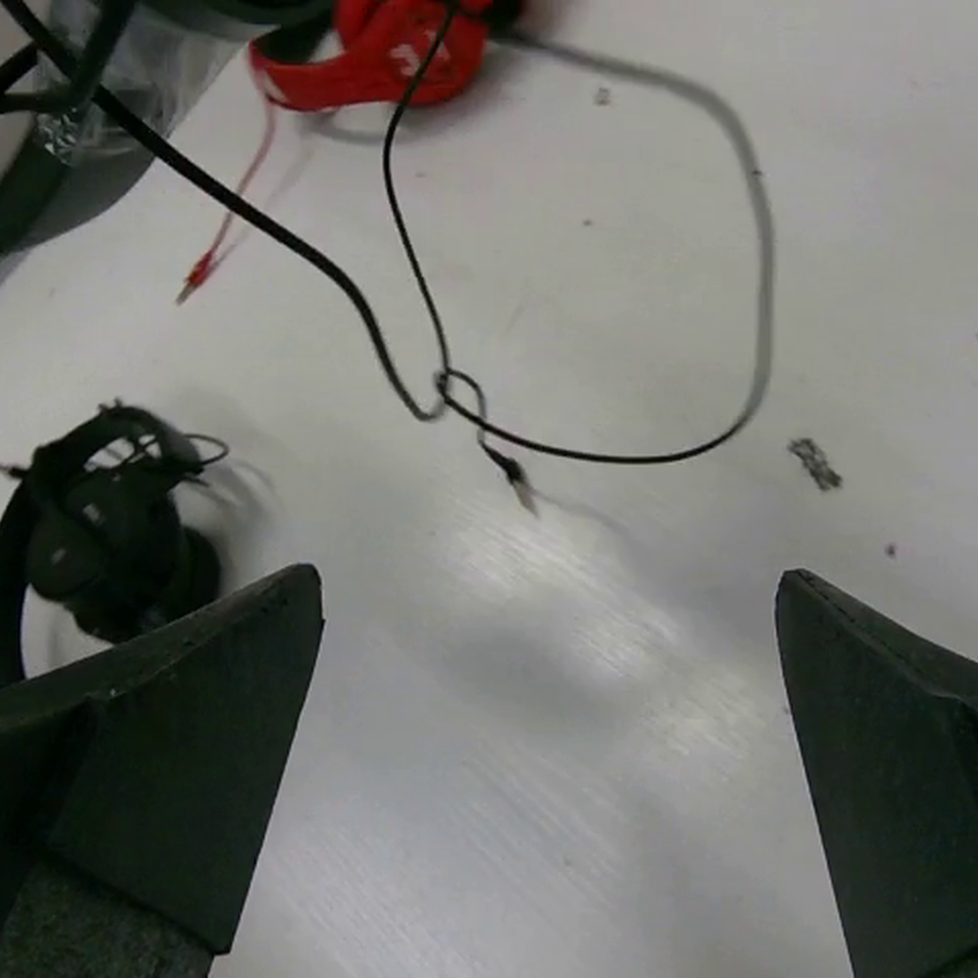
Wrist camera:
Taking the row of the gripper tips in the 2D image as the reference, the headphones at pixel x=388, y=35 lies above it.
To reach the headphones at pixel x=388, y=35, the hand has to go left.
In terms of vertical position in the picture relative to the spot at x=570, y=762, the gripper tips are further up.
